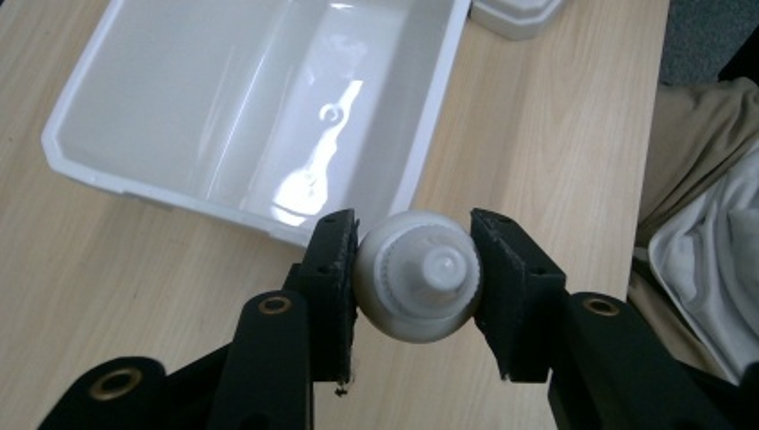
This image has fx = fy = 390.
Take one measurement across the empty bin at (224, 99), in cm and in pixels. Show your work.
Actual size: about 18.4 cm
Edge pixels: (47, 122), (434, 122)
Apparent size = 434 - 47 = 387 px
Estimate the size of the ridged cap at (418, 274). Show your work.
Actual size: about 3.0 cm
Edge pixels: (418, 212), (418, 343)
Apparent size = 343 - 212 = 131 px
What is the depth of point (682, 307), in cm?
33.7
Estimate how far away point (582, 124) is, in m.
0.30
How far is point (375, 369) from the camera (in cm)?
26.8
